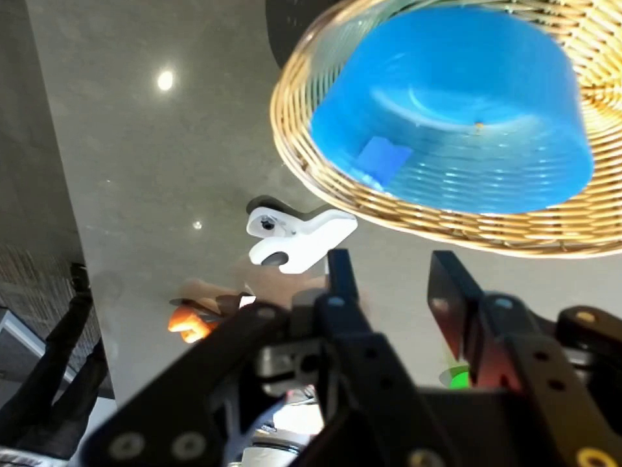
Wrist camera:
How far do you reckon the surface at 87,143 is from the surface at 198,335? About 0.286 meters.
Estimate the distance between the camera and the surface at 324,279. About 0.464 meters.
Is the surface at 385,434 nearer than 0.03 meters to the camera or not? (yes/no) No.
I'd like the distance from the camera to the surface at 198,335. About 0.558 meters.
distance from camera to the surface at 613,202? About 0.273 meters.
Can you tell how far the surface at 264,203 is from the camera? About 0.370 meters.
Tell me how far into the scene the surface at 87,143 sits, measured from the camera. About 0.340 meters.
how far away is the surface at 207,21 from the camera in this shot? About 0.248 meters.
